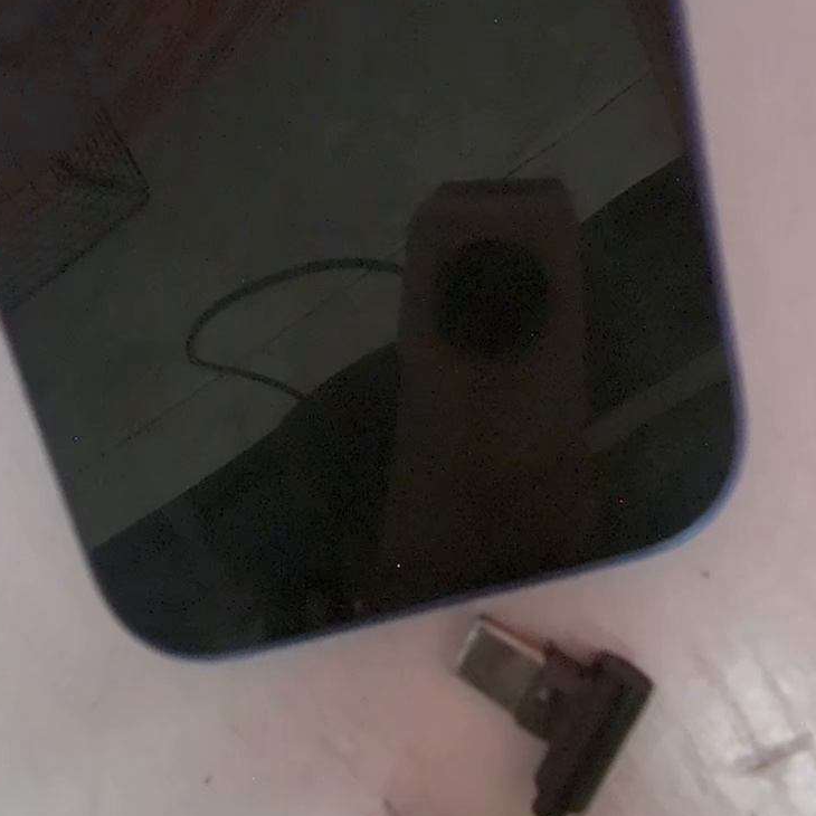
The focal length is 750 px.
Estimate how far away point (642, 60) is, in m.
0.07
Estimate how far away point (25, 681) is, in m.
0.09
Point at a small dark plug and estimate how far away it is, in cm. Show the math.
Position in the image: (573, 701)
Endpoints: (457, 670), (614, 758)
Apparent size = √((614 - 457)² + (758 - 670)²) = 180 px
Real size ≈ 2.1 cm
Distance = focal length · real size / apparent size = 750 · 2.1 / 180 = 8.8 cm
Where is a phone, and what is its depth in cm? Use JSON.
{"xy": [305, 67], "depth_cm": 7.2}
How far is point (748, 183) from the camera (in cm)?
7.8
